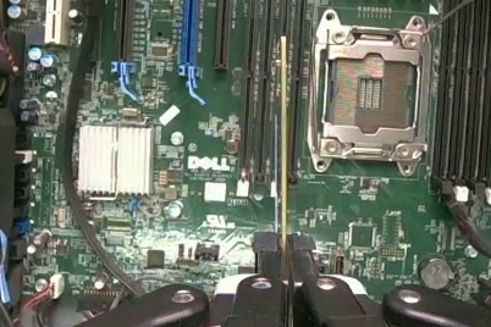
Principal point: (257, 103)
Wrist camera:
(1) where is the ram relative to the camera? answer as x, y, z in mm, using x right, y down, z forward.
Solution: (26, -19, 306)
(2) With axes x right, y down, z forward, give the vector in mm that goes from the camera to the processor socket.
Solution: (72, -7, 306)
(3) position of the white lettering wrt camera, x right, y down, z forward, units mm?
Solution: (-33, 37, 307)
